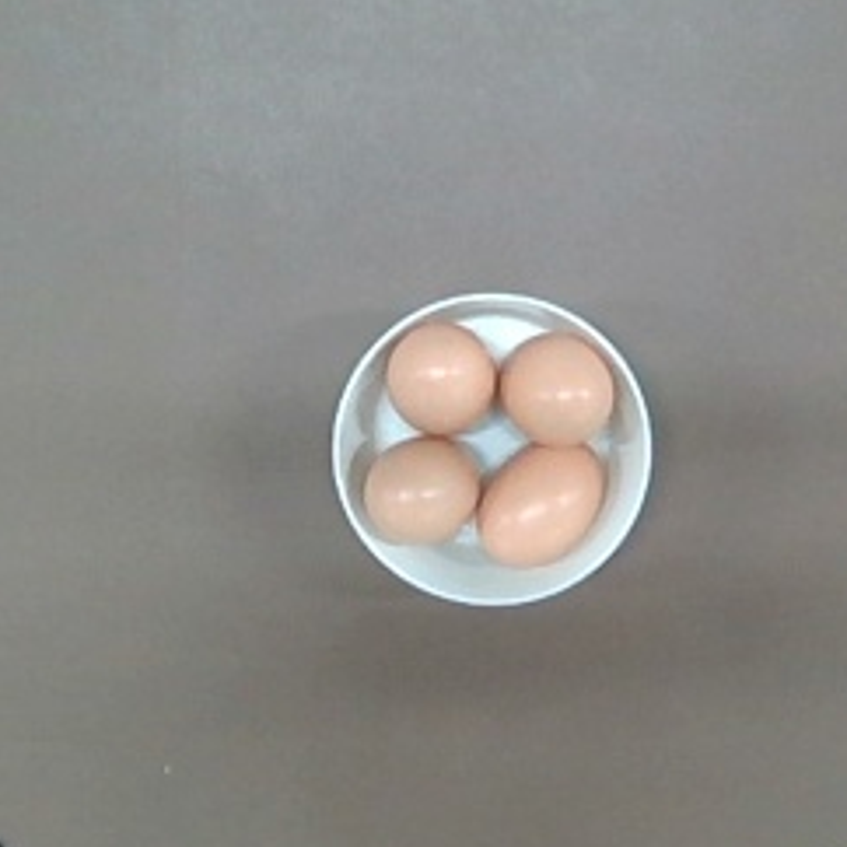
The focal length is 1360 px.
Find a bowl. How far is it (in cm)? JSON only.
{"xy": [456, 568], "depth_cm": 52.7}
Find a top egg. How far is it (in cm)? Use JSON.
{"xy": [442, 365], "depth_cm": 50.1}
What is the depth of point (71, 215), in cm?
54.0
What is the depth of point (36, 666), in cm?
56.8
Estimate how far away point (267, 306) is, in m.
0.547
